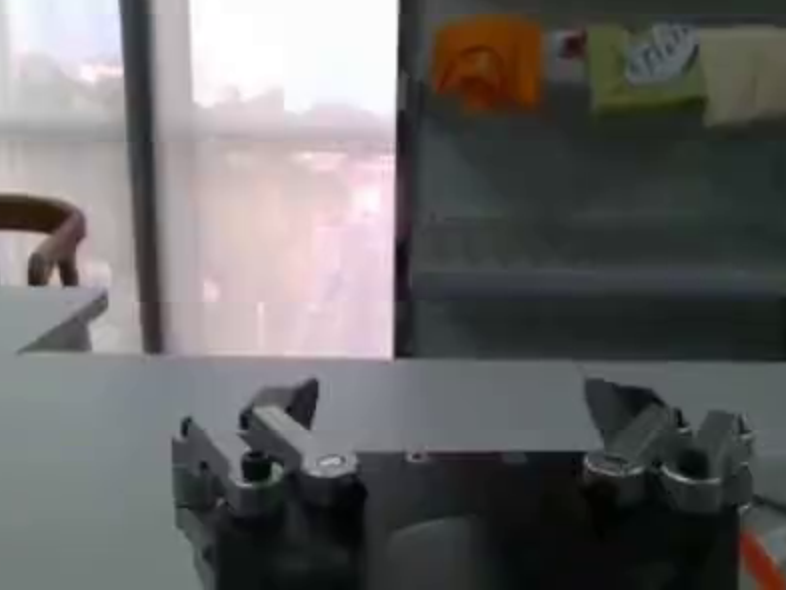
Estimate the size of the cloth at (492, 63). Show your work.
True size ≈ 17.8 cm
Edge pixels: (433, 63), (541, 63)
Size in pixels = 541 - 433 = 108 px
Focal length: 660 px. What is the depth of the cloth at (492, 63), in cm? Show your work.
Depth = focal length × true size / size in pixels = 660 × 17.8 / 108 = 108.8 cm
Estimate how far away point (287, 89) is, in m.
1.677
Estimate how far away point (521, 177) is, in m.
1.503
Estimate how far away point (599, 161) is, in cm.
149.6
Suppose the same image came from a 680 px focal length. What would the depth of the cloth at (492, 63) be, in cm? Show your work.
Depth = focal length × true size / size in pixels = 680 × 17.8 / 108 = 112.1 cm
